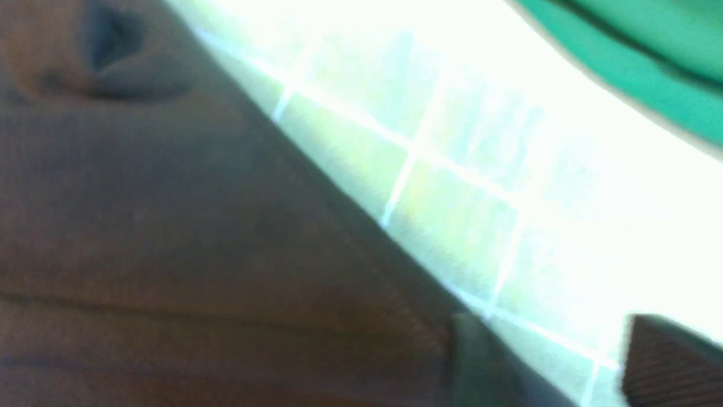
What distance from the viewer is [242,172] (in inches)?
5.98

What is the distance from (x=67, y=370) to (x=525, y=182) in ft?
0.500

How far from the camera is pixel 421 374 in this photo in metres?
0.152

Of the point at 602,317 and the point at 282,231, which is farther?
the point at 602,317

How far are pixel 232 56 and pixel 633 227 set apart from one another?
0.156m

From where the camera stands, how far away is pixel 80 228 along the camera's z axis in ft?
0.459

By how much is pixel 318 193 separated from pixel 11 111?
83 mm

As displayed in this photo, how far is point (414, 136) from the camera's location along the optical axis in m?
0.181

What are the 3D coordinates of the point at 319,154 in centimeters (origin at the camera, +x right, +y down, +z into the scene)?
(-1.4, -1.6, 17.2)

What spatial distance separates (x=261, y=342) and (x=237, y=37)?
0.313 feet

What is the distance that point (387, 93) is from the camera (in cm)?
18.1

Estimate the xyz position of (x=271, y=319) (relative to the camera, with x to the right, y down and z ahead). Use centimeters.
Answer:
(-2.5, 3.2, 14.7)

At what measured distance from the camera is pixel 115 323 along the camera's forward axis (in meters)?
0.138

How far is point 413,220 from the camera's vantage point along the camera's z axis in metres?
0.177

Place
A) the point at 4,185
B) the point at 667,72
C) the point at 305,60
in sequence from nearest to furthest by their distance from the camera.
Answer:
the point at 4,185 → the point at 305,60 → the point at 667,72

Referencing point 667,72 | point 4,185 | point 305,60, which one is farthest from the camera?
point 667,72

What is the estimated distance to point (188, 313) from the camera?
14.3cm

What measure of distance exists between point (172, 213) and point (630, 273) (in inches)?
6.33

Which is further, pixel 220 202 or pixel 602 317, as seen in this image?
pixel 602 317

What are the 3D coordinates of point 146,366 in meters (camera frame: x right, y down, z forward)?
(-0.056, 0.043, 0.138)

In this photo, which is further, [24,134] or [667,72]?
[667,72]

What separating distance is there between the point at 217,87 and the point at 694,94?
0.591ft

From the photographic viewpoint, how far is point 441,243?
0.585ft
